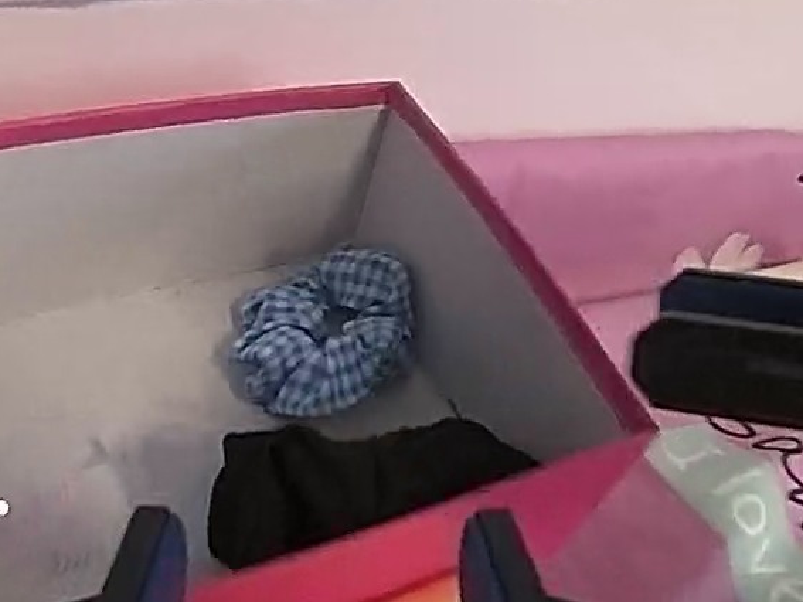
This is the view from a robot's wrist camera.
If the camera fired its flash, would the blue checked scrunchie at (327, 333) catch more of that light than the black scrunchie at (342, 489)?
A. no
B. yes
A. no
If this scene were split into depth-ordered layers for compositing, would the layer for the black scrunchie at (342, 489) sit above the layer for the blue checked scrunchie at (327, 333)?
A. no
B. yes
B. yes
